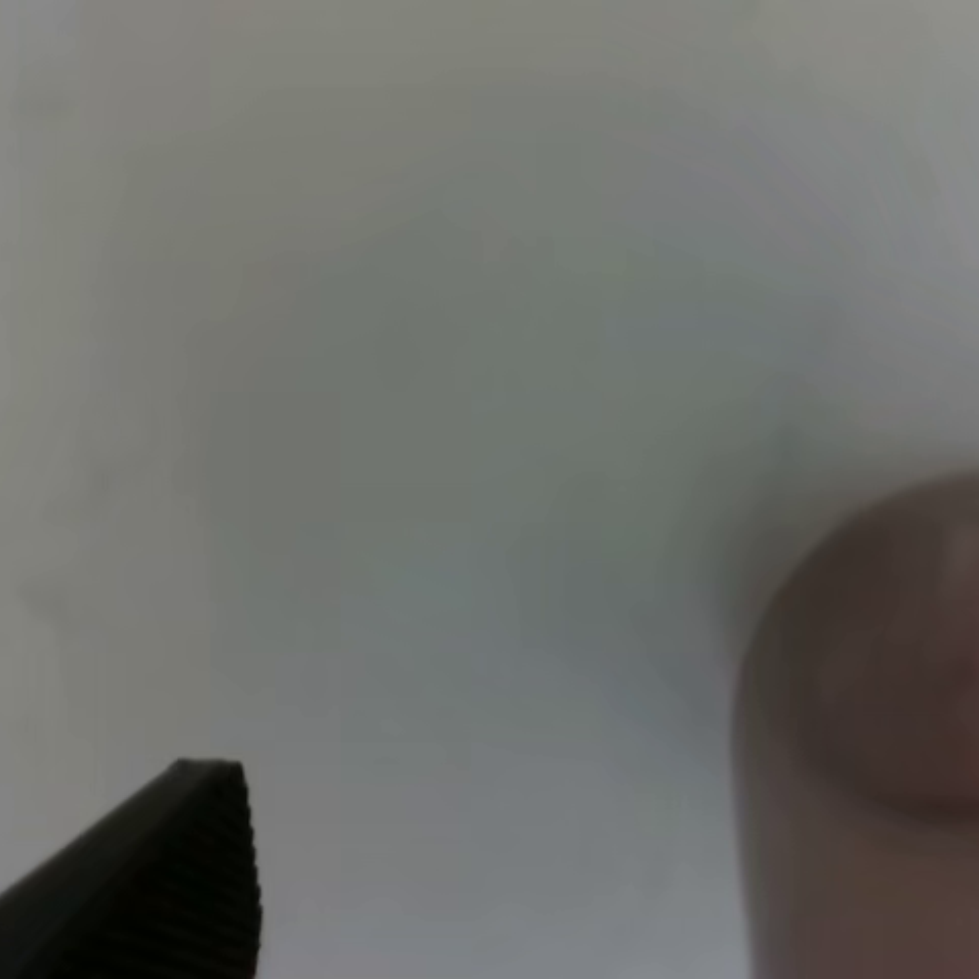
Q: fingertips to the cup at (947, 694), forward component along the tool axis only?
A. 23 mm B. 120 mm C. 69 mm D. 40 mm
A: D
Q: Operator question: is the cup at (947, 694) to the gripper's left in this view?
A. No B. Yes
A: A
